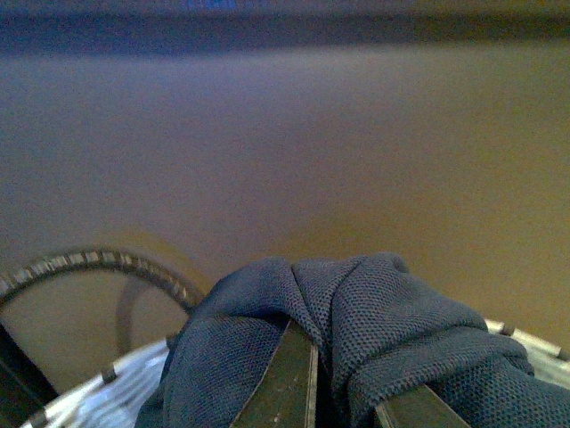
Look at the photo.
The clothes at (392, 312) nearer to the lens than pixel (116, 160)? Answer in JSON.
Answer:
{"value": true}
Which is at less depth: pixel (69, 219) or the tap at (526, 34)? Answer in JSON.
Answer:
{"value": null}
